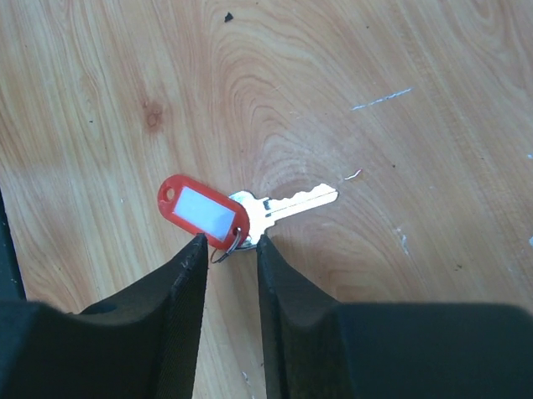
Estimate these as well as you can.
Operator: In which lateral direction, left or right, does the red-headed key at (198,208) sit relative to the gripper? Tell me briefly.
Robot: Left.
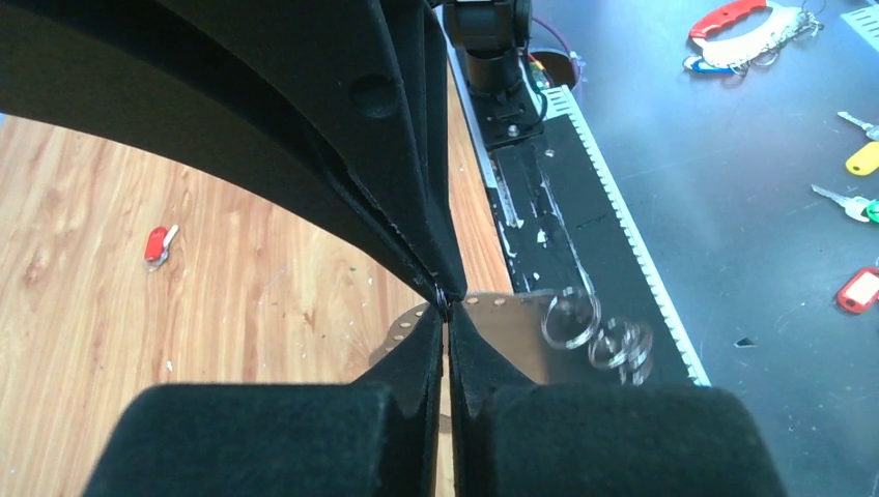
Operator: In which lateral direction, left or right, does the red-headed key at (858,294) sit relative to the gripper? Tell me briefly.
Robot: Right.
